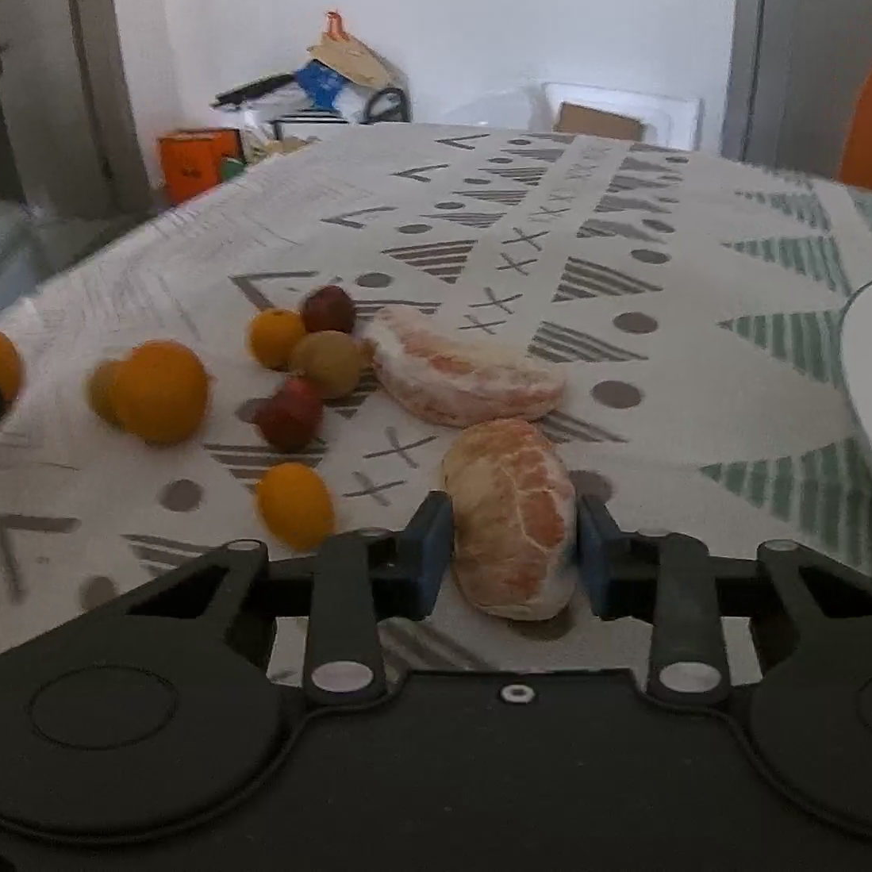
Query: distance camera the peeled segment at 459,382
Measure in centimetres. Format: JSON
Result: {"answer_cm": 19.9}
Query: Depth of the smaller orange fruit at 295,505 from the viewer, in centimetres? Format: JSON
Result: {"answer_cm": 15.8}
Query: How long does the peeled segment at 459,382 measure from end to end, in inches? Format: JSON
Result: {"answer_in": 2.7}
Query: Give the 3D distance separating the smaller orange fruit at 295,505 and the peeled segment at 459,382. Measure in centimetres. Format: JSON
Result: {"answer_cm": 6.9}
